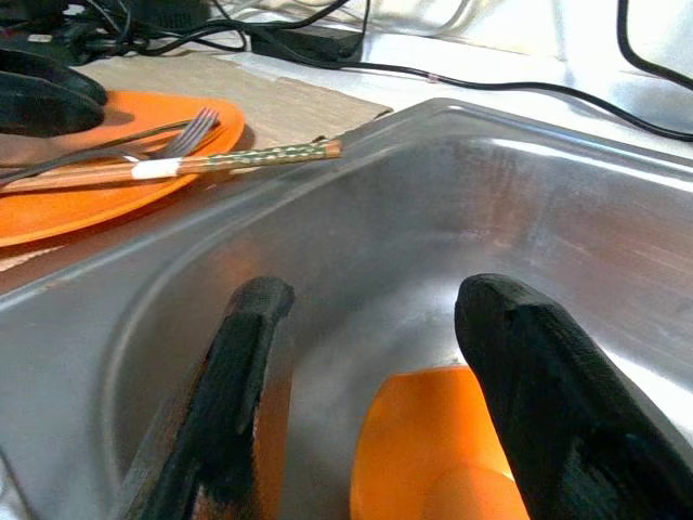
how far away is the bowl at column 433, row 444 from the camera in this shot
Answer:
0.283 metres
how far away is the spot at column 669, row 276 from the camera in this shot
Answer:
0.309 metres
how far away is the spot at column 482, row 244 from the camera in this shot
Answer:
0.381 metres
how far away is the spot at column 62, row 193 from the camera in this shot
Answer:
0.221 metres
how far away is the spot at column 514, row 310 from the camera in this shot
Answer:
0.077 metres
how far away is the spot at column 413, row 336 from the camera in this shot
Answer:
0.389 metres
